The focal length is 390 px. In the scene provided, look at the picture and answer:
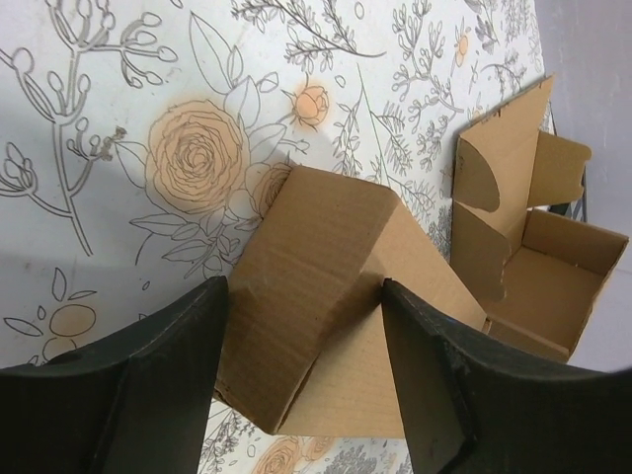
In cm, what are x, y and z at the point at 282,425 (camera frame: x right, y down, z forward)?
(-0.8, 5.8, 12.1)

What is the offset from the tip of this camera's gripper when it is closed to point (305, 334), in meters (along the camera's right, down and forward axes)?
(0.000, 0.012, -0.024)

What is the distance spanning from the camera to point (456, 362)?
74 millimetres

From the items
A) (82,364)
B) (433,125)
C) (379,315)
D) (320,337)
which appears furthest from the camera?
(433,125)

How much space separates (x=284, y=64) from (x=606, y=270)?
1.326ft

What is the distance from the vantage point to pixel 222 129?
0.450 feet

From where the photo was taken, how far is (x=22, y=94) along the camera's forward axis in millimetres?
95

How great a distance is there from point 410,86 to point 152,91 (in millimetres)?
142

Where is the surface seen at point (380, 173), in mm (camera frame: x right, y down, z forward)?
(40, -37, 212)

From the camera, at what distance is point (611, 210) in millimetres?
585

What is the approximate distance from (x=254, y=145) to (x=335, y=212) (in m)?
0.04

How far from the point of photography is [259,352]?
0.429 ft

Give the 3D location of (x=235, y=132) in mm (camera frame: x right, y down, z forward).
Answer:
(-27, -39, 141)

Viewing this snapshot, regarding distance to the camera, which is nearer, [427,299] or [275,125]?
[275,125]

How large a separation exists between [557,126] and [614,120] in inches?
2.31

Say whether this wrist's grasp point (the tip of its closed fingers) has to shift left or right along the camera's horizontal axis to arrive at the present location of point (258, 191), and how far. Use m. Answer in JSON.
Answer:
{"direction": "left", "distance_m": 0.019}

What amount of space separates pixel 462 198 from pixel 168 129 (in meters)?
0.21

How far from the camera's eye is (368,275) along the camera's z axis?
13.3 cm

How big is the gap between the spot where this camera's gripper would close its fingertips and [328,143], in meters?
0.07

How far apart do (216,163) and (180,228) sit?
0.03m

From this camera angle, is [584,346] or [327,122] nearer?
[327,122]

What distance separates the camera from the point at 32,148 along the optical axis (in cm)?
10.0

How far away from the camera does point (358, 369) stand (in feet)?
0.48

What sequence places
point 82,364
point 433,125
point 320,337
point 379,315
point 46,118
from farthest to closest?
point 433,125 → point 379,315 → point 320,337 → point 46,118 → point 82,364

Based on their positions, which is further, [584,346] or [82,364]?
[584,346]

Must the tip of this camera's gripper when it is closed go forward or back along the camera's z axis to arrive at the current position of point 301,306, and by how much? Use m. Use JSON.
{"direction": "back", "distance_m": 0.019}

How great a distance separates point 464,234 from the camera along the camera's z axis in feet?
0.96
